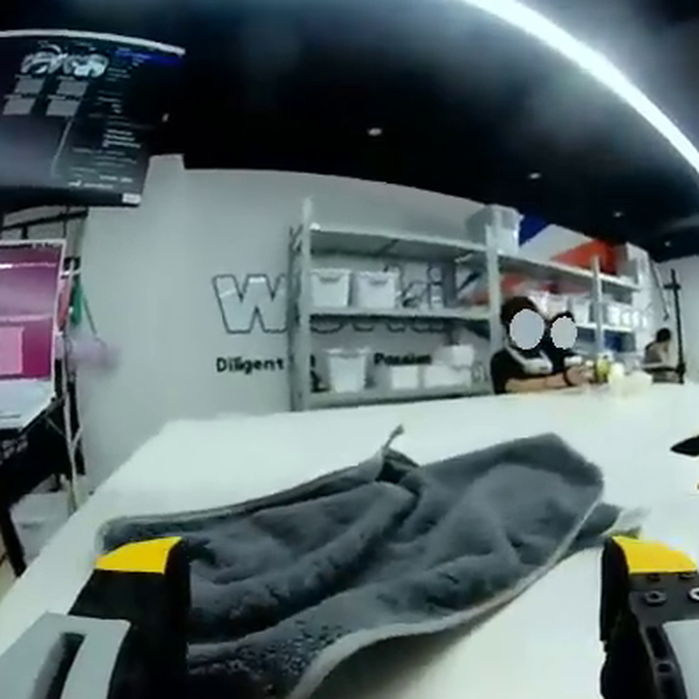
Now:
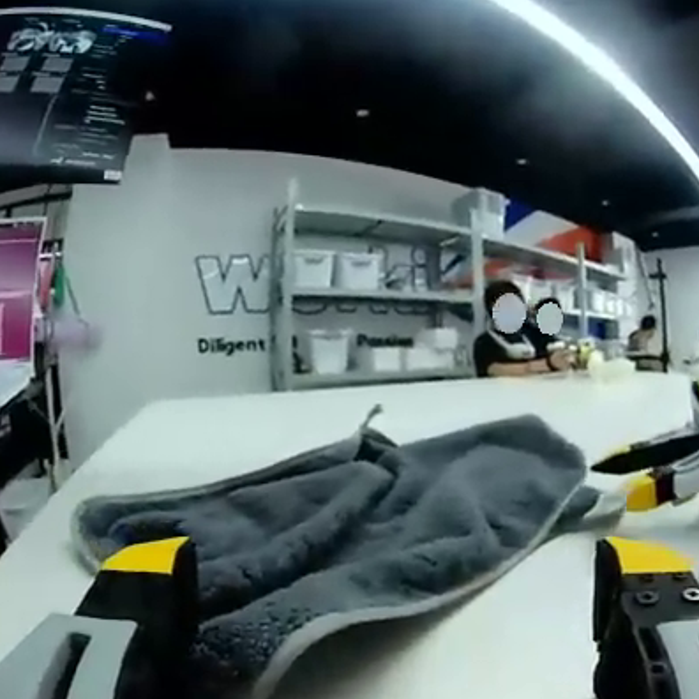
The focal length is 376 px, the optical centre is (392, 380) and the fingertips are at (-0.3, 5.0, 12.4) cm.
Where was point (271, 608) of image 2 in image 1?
[303, 626]
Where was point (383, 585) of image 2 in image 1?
[410, 603]
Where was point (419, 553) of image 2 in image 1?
[442, 572]
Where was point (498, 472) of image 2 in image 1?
[519, 491]
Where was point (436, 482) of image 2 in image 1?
[458, 502]
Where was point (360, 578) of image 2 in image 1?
[388, 597]
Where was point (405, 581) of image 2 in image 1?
[430, 599]
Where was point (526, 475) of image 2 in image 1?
[546, 493]
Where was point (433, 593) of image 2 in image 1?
[455, 610]
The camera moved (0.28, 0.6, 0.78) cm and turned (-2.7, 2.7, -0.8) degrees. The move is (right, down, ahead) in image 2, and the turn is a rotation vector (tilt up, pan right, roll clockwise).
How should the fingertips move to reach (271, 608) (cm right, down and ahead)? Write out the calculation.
Same point in image 1: (303, 626)
Lens distortion: too large to triangulate
Depth ≈ 13.4 cm
Right of the camera ≈ -5.2 cm
Down from the camera ≈ 9.9 cm
Offset = (right, down, depth) - fingertips = (-5.2, 9.9, 13.4) - (-0.3, 5.0, 12.4) = (-4.9, 4.9, 1.0) cm
If I closed now, would that point be between the fingertips? no
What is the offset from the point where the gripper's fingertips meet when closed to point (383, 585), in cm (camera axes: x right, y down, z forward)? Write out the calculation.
Same point in image 1: (410, 603)
Lens distortion: too large to triangulate
Depth ≈ 18.4 cm
Right of the camera ≈ -0.5 cm
Down from the camera ≈ 11.2 cm
Offset = (right, down, depth) - fingertips = (-0.5, 11.2, 18.4) - (-0.3, 5.0, 12.4) = (-0.2, 6.2, 6.0) cm
If I closed now, would that point be between the fingertips? no
